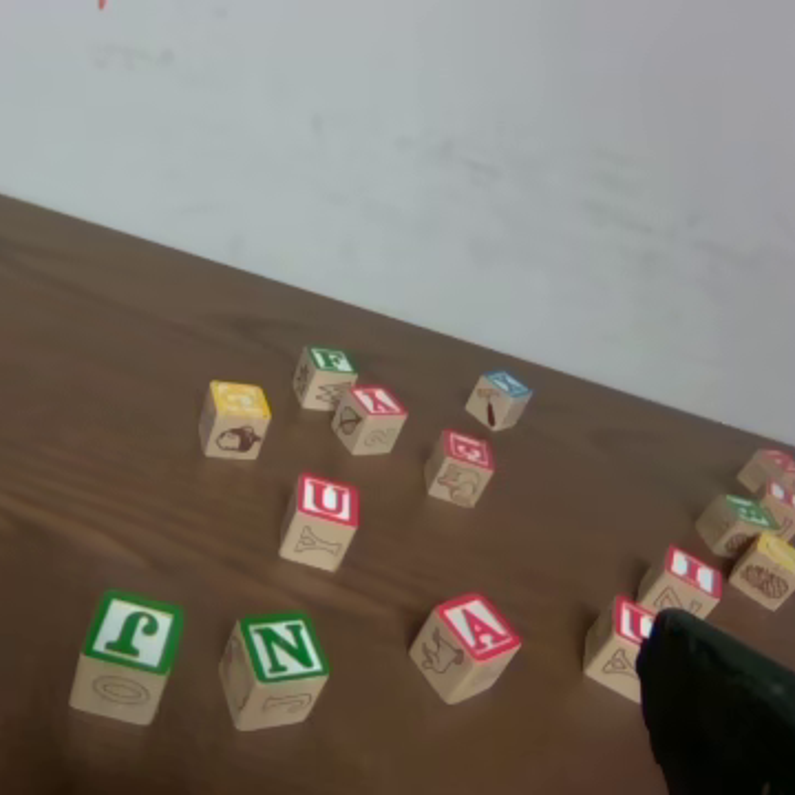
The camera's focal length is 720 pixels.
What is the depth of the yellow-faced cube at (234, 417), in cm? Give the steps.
True size: about 4.1 cm
Edges: (230, 458), (239, 384)
Size in pixels = sqrt((239 - 230)^2 + (458 - 384)^2) = 75 px
Distance from the camera = focal length * true size / size in pixels = 720 * 4.1 / 75 = 39.4 cm
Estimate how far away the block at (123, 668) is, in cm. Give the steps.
True size: about 4.1 cm
Edges: (112, 716), (142, 598)
Size in pixels = sqrt((142 - 112)^2 + (716 - 598)^2) = 122 px
Distance from the camera = focal length * true size / size in pixels = 720 * 4.1 / 122 = 24.2 cm
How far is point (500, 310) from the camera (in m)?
0.623
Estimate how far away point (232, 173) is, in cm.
57.9
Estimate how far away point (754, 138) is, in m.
0.540
